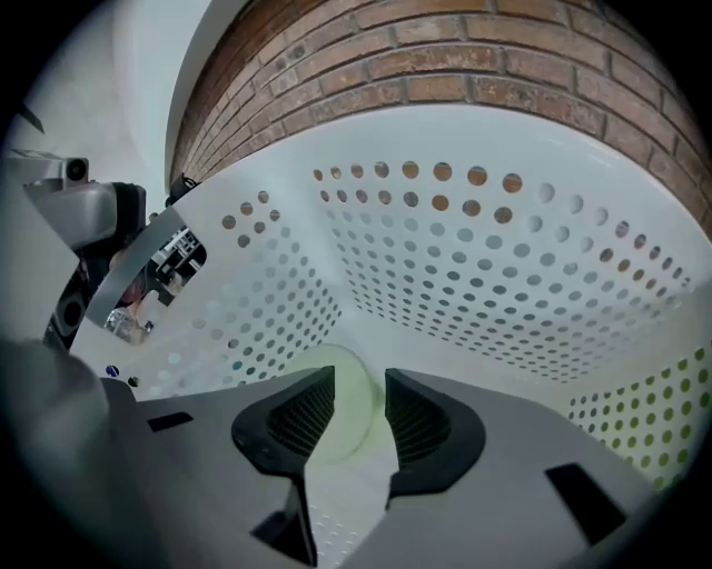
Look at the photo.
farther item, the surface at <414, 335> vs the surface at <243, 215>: the surface at <414, 335>
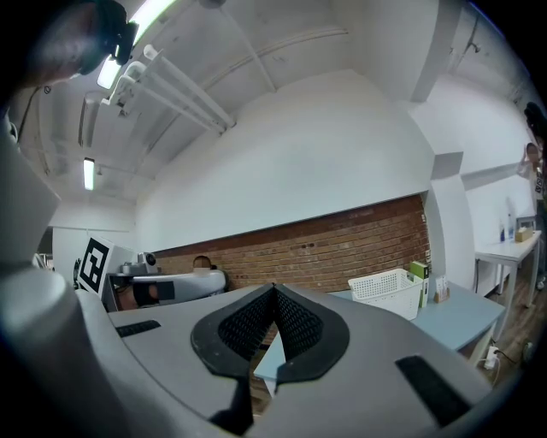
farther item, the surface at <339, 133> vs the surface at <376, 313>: the surface at <339, 133>
